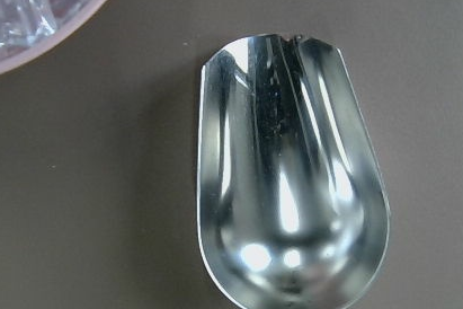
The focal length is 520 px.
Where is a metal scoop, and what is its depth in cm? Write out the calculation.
Pixel: (293, 212)
Edges: (203, 256), (383, 256)
Apparent span = 383 − 203 = 180 px
Actual span ≈ 9.2 cm
Depth = focal length × actual span ÷ apparent span = 520 × 9.2 ÷ 180 = 26.6 cm
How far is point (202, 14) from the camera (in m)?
0.27
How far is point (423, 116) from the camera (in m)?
0.29
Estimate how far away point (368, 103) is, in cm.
28.7
